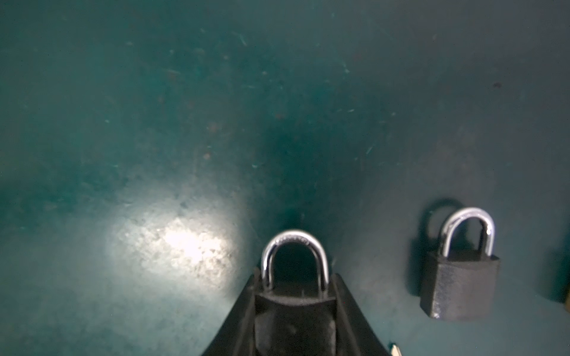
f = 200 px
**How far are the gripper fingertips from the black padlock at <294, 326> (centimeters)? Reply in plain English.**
Measured at the fingertips, my distance to the black padlock at <294, 326> is 2.1 cm.

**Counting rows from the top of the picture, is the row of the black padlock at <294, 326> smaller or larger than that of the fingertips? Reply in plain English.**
The row number is larger for the black padlock at <294, 326>.

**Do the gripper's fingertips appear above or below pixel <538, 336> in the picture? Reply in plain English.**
In the picture, the gripper's fingertips are above pixel <538, 336>.

